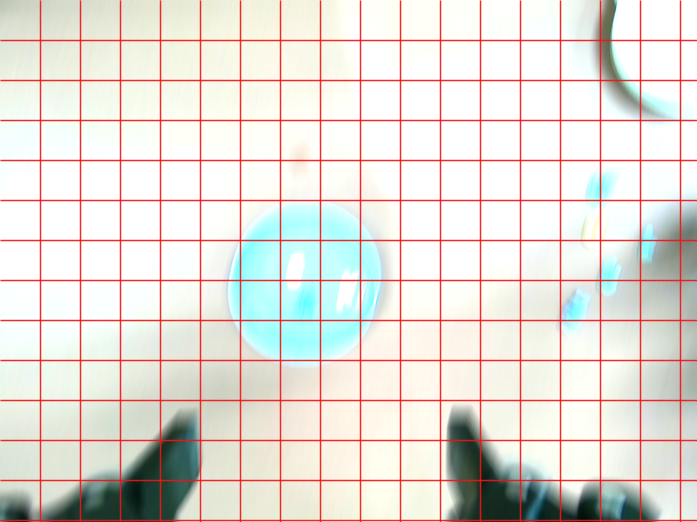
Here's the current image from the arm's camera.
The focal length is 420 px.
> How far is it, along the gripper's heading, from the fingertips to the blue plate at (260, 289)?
41.8cm
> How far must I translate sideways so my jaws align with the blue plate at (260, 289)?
left 11.6cm
